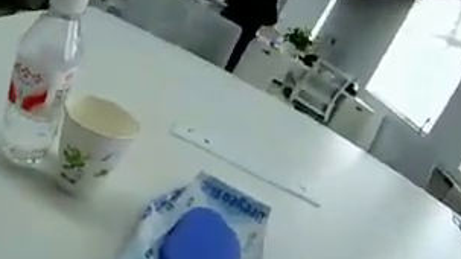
Sanity check: how long is the paper cup really in cm? No need to be exact. Digits only.
9

How far away from the viewer does the paper cup sit in cm? No need to be exact. Digits only.
26

